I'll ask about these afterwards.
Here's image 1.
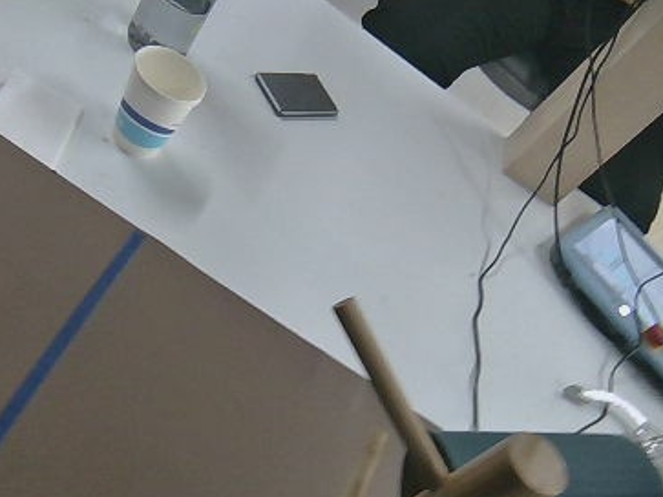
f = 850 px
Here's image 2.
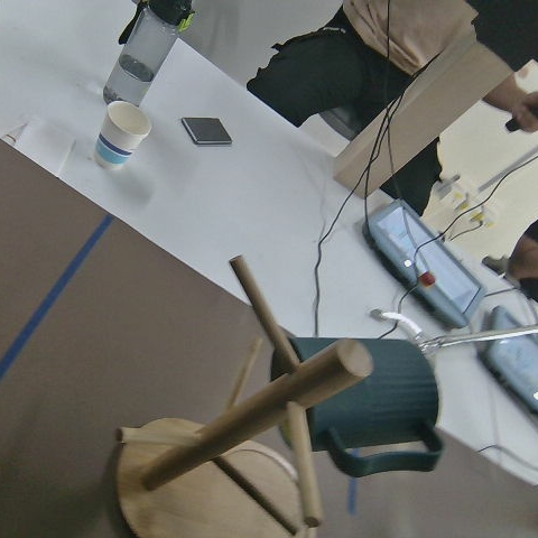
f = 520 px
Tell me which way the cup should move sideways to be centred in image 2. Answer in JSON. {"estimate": "right"}
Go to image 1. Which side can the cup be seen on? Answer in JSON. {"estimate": "left"}
